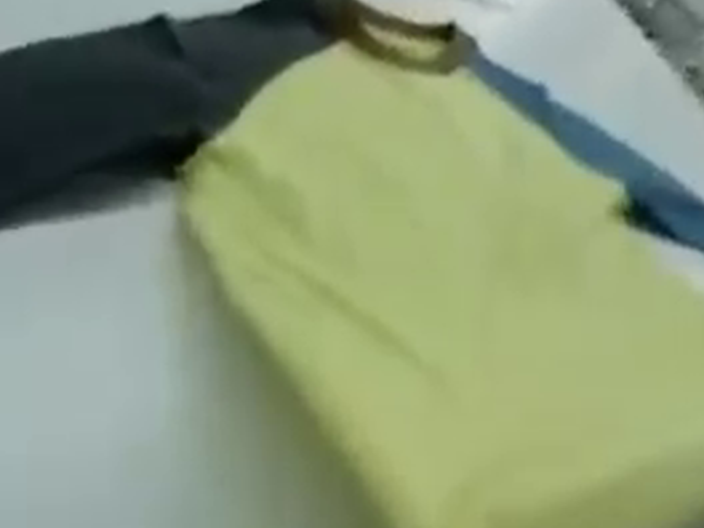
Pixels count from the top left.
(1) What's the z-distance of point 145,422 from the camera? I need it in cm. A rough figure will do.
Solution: 20 cm.
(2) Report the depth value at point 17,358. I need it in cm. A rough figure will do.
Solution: 19 cm.
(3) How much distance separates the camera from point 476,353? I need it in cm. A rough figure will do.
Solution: 26 cm.
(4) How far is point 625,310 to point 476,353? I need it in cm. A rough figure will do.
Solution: 14 cm.
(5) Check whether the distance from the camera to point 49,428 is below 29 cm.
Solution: Yes.
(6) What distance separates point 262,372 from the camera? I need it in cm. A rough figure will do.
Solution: 23 cm.
